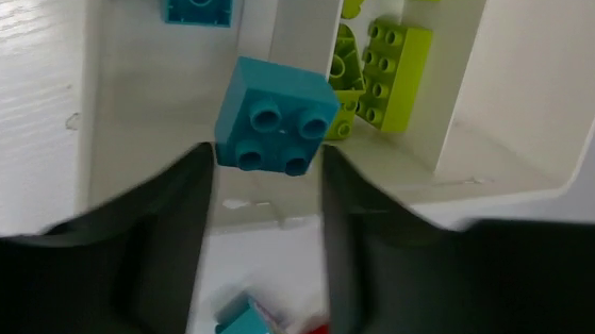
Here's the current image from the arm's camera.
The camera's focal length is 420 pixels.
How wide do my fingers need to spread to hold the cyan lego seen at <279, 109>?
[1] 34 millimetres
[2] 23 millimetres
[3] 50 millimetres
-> 1
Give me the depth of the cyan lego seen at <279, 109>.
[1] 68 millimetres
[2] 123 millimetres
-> 2
